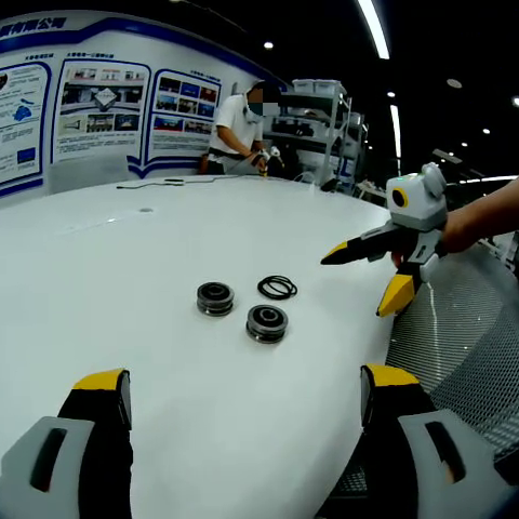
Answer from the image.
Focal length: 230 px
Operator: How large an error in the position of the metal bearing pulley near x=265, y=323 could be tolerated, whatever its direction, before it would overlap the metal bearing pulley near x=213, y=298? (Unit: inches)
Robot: 1.0
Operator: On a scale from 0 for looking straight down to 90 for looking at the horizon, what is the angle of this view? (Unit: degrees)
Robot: 64
